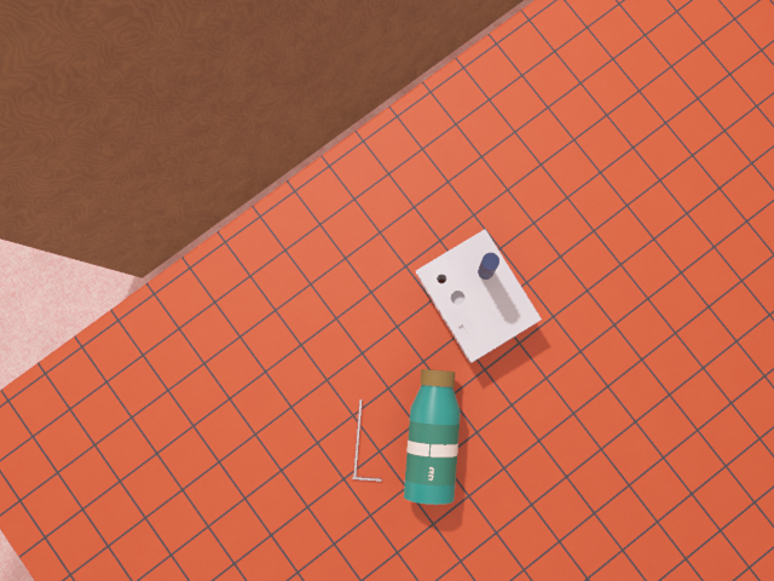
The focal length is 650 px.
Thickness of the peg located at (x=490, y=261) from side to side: 1.4 cm
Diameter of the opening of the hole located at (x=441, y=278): 0.9 cm
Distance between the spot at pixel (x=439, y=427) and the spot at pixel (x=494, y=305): 11.3 cm
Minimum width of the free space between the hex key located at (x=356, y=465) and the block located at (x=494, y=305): 9.9 cm
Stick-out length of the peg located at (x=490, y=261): 6.0 cm
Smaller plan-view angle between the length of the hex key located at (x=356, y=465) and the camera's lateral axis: 86°
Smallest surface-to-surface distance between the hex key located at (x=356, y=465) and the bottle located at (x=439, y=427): 2.5 cm
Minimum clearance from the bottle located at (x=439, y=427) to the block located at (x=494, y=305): 1.5 cm
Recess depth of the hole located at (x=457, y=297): 0.9 cm
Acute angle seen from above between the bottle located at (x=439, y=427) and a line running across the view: 85°
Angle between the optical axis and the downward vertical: 8°
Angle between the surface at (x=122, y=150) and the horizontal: 90°
